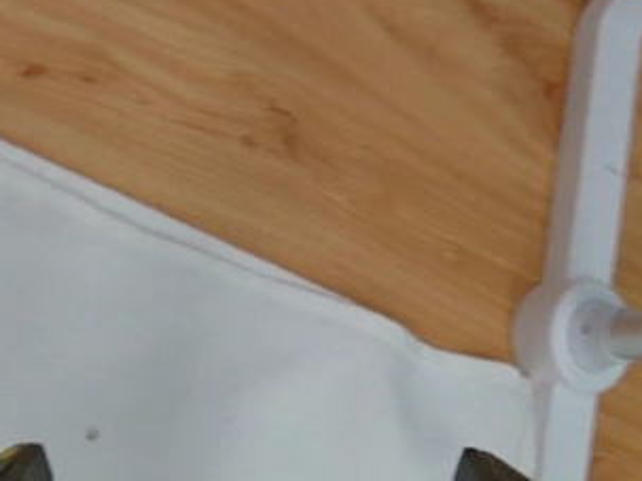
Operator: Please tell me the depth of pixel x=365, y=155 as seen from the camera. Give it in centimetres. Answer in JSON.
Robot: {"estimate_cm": 43.9}
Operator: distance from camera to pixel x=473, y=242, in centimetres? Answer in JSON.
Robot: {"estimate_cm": 46.3}
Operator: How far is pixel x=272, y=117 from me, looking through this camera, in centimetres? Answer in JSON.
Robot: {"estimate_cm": 41.7}
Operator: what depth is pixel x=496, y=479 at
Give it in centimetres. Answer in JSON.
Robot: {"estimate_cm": 12.4}
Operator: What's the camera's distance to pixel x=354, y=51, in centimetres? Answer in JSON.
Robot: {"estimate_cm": 44.3}
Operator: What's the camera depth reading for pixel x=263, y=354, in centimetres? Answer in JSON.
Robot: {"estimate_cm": 39.4}
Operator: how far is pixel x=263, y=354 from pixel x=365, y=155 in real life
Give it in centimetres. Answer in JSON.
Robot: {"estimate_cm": 10.9}
